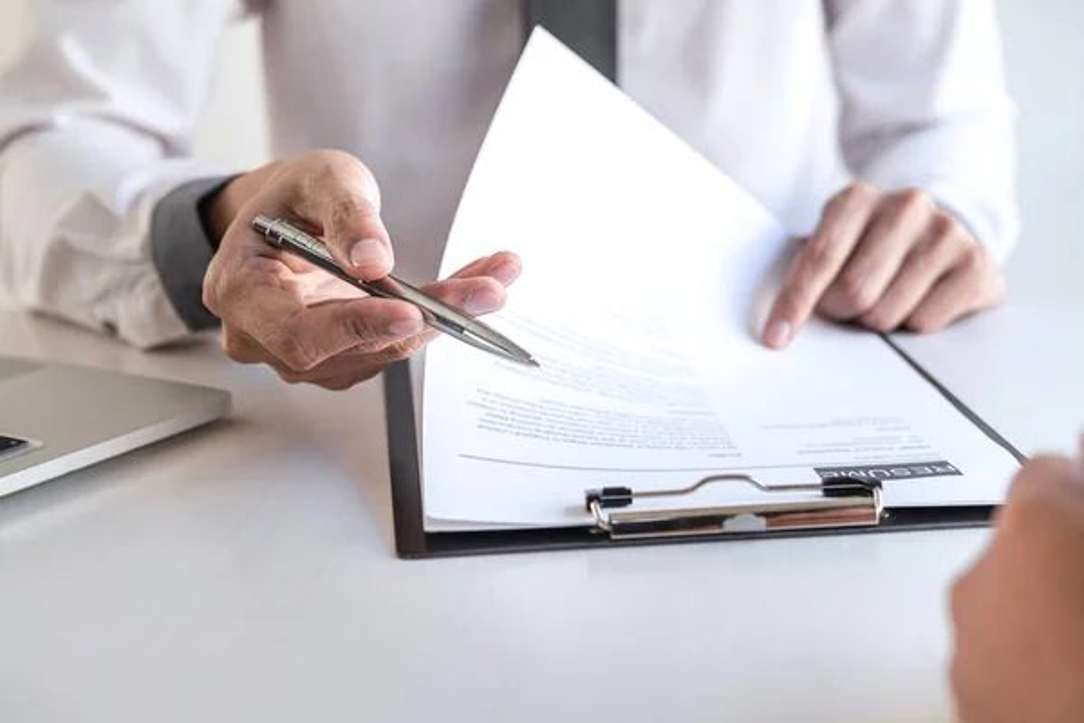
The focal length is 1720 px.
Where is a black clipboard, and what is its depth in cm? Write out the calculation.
Position in the image: (638, 521)
Opposite edges: (394, 499), (990, 510)
Apparent span = √((990 - 394)² + (510 - 499)²) = 596 px
True span ≈ 21.5 cm
Distance = focal length · true span / apparent span = 1720 · 21.5 / 596 = 62.0 cm
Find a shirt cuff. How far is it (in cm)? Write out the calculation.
Position in the image: (185, 248)
Opposite edges: (185, 185), (188, 329)
Apparent span = √((188 - 185)² + (329 - 185)²) = 144 px
True span ≈ 7.1 cm
Distance = focal length · true span / apparent span = 1720 · 7.1 / 144 = 84.8 cm
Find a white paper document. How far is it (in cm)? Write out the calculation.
Position in the image: (654, 335)
Opposite edges: (459, 221), (985, 503)
Apparent span = √((985 - 459)² + (503 - 221)²) = 597 px
True span ≈ 26.0 cm
Distance = focal length · true span / apparent span = 1720 · 26.0 / 597 = 74.9 cm
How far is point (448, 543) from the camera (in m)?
0.612
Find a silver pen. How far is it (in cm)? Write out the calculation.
Position in the image: (394, 291)
Opposite edges: (253, 219), (535, 364)
Apparent span = √((535 - 253)² + (364 - 219)²) = 317 px
True span ≈ 12.0 cm
Distance = focal length · true span / apparent span = 1720 · 12.0 / 317 = 65.1 cm
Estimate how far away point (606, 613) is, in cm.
56.9
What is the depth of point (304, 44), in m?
1.110
